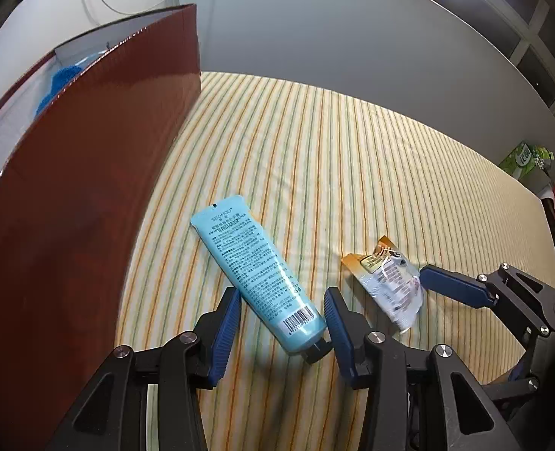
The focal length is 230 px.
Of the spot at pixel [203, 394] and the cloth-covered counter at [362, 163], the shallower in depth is the spot at pixel [203, 394].
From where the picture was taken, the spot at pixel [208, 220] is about 5.4 inches away.
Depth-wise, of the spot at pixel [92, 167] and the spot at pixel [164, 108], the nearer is the spot at pixel [92, 167].
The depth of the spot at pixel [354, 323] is 3.4 inches.
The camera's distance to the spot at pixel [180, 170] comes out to 6.3 inches.
